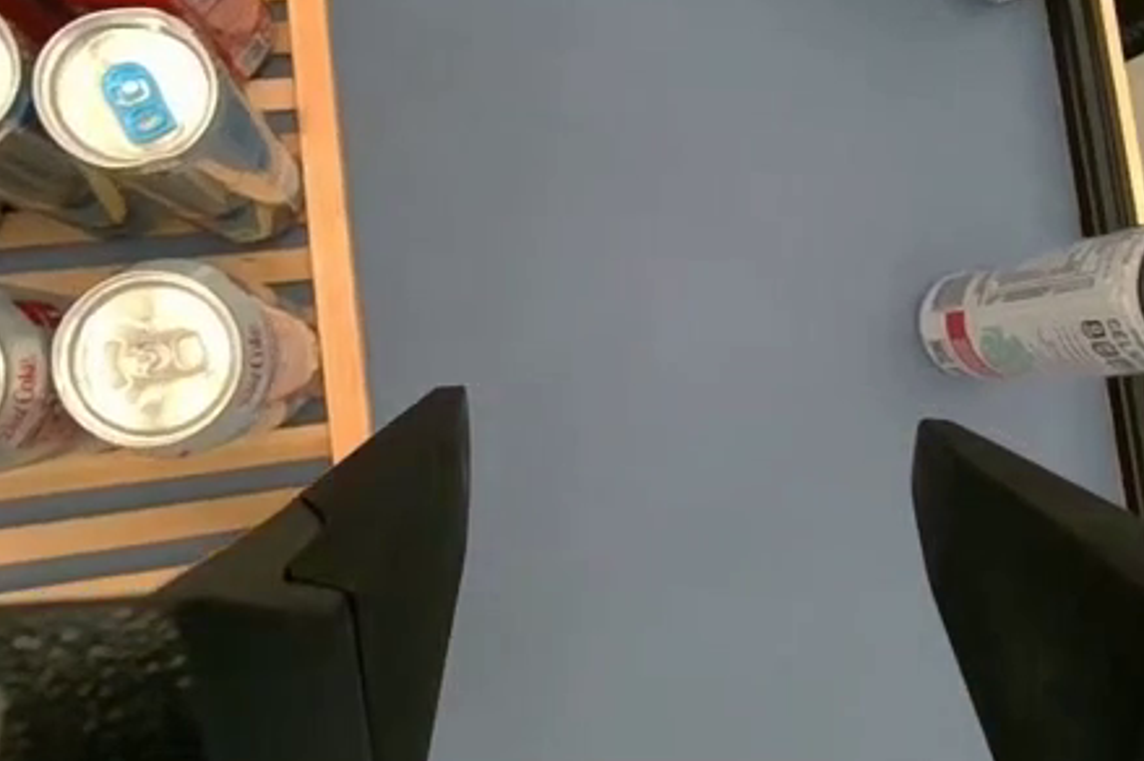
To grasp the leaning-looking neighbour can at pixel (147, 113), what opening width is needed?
4.7 centimetres
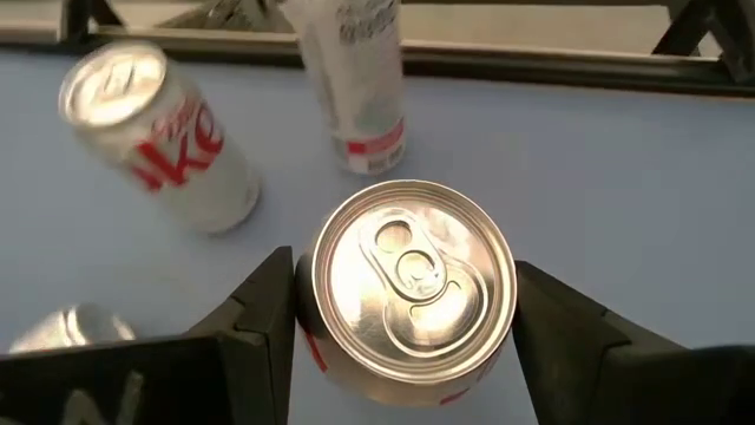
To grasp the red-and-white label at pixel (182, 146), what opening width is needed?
3.6 centimetres
